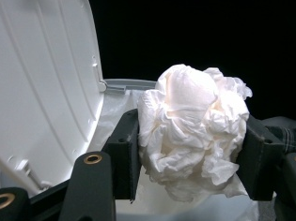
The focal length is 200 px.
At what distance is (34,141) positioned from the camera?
0.14 metres

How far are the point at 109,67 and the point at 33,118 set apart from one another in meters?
1.40

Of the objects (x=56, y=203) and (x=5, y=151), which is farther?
(x=5, y=151)

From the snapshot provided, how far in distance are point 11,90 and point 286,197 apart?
0.14 metres

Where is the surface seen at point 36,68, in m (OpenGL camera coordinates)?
(-0.076, 0.029, -0.147)

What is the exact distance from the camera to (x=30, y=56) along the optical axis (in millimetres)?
141

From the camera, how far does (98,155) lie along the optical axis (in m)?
0.07

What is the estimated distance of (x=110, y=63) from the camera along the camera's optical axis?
57.82 inches

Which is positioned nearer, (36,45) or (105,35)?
(36,45)

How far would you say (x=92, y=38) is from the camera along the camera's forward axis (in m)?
0.24

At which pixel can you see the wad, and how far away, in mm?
[194,131], 83 mm

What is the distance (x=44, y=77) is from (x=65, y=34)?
51mm

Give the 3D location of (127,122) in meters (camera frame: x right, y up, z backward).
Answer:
(-0.009, -0.005, -0.091)

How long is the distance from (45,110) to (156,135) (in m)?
0.10

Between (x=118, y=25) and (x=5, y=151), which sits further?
(x=118, y=25)

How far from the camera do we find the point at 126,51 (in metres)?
1.37

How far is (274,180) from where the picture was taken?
0.07 meters

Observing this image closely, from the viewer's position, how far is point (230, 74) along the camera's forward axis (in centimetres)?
125.5
